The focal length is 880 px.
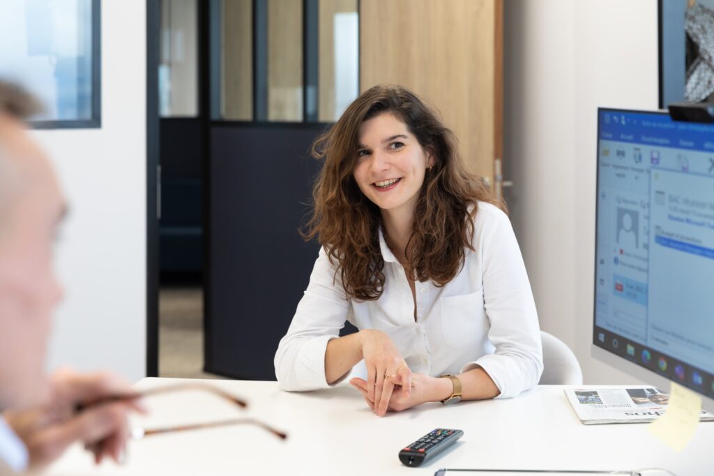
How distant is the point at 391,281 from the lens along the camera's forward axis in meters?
2.06

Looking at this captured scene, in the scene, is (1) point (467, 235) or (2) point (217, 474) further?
(1) point (467, 235)

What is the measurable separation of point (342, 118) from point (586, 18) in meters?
1.71

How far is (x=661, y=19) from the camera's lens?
282 cm

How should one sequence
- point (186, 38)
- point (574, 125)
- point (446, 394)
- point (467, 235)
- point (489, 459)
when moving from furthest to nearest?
point (186, 38) → point (574, 125) → point (467, 235) → point (446, 394) → point (489, 459)

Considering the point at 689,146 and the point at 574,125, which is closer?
the point at 689,146

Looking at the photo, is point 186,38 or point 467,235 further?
point 186,38

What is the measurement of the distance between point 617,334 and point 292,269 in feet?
9.66

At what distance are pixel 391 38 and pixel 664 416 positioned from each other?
285cm

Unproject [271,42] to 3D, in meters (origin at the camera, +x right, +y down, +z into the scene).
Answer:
(-0.43, -0.97, 4.38)

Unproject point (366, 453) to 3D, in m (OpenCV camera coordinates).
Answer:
(0.02, 0.36, 1.46)

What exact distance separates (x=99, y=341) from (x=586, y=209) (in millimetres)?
1979

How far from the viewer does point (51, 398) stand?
48cm

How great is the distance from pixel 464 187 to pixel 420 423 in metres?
0.70

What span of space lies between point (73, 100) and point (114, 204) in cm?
43

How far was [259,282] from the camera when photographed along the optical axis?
4383 mm

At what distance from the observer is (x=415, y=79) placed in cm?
391

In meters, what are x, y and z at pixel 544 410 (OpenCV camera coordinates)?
(0.36, 0.33, 1.70)

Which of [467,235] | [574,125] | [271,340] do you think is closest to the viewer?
[467,235]

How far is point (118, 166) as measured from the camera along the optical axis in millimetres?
3520

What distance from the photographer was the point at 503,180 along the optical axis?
4164 millimetres

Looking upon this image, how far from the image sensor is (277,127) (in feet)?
14.0

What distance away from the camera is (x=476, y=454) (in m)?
1.45
